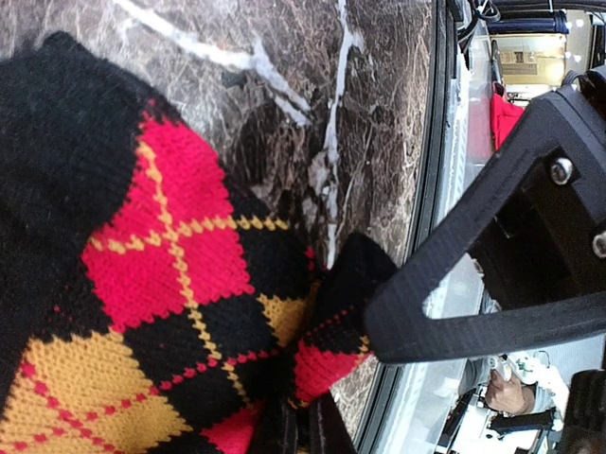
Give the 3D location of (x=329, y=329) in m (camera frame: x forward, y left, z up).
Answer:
(0.081, -0.009, -0.026)

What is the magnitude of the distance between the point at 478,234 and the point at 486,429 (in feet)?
3.325

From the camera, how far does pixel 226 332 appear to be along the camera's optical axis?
69 millimetres

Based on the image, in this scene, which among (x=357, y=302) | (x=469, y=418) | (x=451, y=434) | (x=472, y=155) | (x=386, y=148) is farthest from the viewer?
(x=469, y=418)

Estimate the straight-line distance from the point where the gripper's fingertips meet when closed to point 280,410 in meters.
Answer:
0.020

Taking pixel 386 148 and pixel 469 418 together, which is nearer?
pixel 386 148

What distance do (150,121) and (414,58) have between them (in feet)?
0.593

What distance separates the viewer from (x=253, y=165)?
86mm

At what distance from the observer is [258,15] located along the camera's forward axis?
0.260 feet

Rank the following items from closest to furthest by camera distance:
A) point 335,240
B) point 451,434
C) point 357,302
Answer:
point 357,302 < point 335,240 < point 451,434

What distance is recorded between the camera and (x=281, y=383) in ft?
0.260

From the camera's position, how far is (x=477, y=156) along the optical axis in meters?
0.361

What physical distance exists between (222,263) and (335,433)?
1.78 inches

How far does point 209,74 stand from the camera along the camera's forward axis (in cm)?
7.1

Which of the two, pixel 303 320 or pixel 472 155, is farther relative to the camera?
pixel 472 155

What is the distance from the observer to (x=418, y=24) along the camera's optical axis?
0.181 meters

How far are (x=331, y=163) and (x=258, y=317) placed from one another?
0.063m

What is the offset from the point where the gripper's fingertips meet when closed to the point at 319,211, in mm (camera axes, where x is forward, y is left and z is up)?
(21, -6, 58)

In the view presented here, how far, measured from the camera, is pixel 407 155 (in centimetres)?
17.2

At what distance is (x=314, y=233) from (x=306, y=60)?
5.9 cm

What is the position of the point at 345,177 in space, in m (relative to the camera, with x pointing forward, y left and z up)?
(0.122, -0.019, 0.020)

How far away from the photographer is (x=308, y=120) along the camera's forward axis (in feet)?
0.333

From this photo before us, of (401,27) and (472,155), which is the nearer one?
(401,27)

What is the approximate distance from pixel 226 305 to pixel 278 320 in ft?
0.060

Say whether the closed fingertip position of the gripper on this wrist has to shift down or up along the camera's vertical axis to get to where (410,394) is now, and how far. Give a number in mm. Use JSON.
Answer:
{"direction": "down", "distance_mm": 86}

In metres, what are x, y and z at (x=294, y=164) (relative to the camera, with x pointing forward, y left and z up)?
(0.099, 0.000, 0.020)

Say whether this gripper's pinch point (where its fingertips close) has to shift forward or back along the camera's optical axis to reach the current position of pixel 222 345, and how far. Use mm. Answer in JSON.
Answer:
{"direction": "back", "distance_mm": 22}
